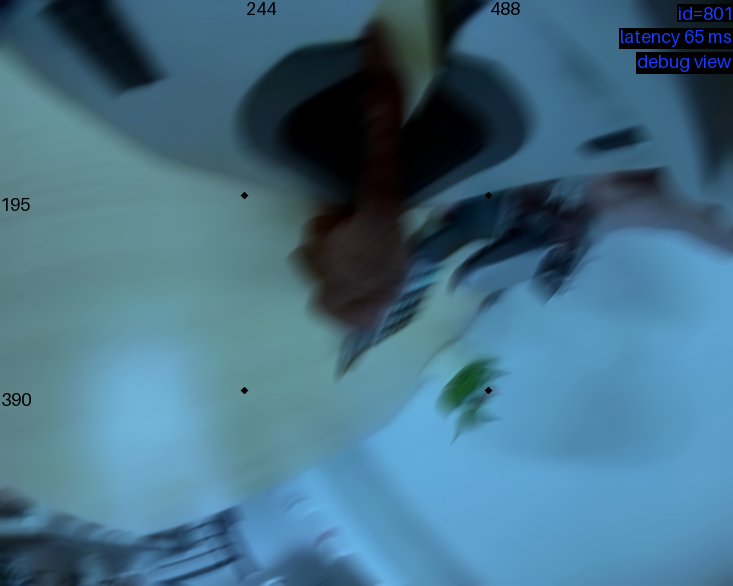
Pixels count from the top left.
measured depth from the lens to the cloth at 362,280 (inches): 4
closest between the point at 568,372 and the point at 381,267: point at 381,267
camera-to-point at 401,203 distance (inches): 4
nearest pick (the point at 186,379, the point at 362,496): point at 186,379
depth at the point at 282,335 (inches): 7
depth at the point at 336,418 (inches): 16
